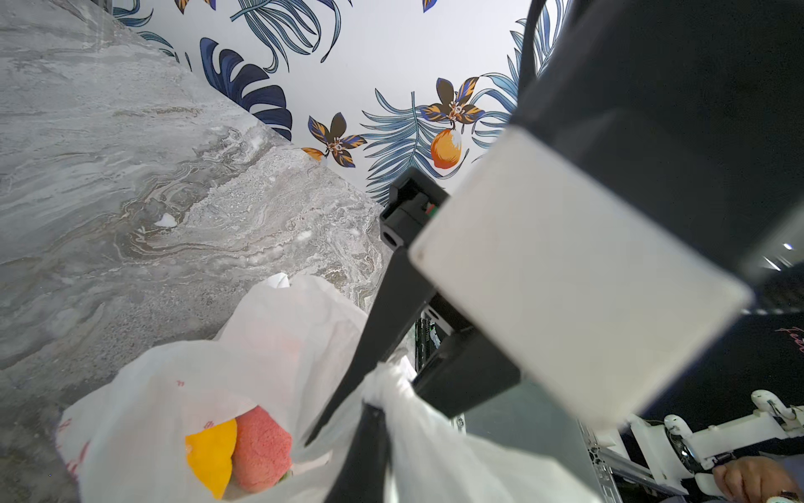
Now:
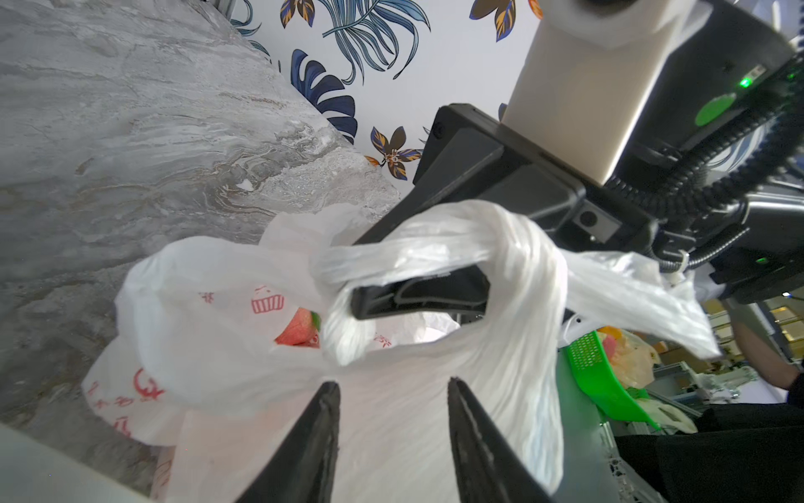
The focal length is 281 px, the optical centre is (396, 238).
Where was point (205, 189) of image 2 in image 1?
[116, 239]
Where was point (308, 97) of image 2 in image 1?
[229, 92]
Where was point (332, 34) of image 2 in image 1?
[241, 17]
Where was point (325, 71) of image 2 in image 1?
[243, 59]
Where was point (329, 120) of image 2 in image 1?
[258, 115]
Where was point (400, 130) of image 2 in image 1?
[338, 116]
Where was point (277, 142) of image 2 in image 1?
[197, 159]
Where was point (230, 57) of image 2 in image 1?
[120, 62]
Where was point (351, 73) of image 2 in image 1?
[273, 60]
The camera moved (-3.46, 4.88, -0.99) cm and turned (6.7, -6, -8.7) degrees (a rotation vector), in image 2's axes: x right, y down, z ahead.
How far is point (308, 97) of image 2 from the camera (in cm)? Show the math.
In image 1: (229, 92)
Lens distortion: small, but non-square pixels can throw off triangulation
Depth by eye ≈ 64.9 cm
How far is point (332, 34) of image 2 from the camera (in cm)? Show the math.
In image 1: (241, 17)
Lens distortion: small, but non-square pixels can throw off triangulation
Depth by eye ≈ 57.2 cm
